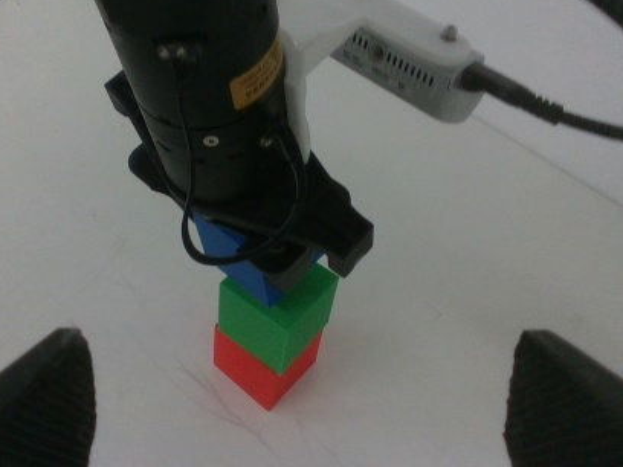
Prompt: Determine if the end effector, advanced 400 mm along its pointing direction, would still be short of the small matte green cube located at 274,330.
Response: no

